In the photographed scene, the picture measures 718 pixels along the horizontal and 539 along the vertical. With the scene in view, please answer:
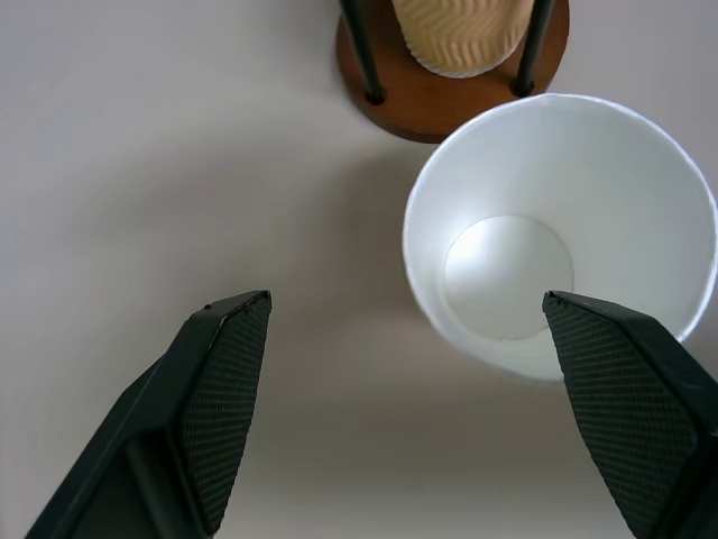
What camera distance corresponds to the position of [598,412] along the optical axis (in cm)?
8.0

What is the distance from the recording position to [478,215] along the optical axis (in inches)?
7.80

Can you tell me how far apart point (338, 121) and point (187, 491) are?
0.199 meters

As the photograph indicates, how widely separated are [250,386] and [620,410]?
6.8cm

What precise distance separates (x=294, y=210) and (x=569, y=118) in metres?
0.136

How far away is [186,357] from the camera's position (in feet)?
0.220

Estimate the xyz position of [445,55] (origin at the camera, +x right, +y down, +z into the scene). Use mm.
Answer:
(39, -97, 198)

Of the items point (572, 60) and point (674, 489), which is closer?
point (674, 489)

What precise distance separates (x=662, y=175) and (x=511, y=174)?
0.167 feet

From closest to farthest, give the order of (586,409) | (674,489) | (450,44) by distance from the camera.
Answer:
(674,489), (586,409), (450,44)

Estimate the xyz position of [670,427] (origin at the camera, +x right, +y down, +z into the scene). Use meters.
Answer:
(0.044, 0.022, 0.062)

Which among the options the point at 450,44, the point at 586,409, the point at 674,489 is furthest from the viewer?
the point at 450,44

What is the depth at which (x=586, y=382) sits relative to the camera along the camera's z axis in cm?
8.5

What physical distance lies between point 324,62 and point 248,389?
19.9cm

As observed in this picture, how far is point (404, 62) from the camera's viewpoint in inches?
8.67

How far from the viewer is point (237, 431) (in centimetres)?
7.9

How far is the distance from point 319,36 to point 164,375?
224mm

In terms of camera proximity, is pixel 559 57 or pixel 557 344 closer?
pixel 557 344

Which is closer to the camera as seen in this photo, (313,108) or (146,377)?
(146,377)

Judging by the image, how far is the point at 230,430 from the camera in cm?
7.6

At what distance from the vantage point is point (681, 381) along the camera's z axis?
2.47 inches

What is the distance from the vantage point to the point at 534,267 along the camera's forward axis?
204mm

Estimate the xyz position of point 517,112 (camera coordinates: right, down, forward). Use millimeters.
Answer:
(45, -45, 124)
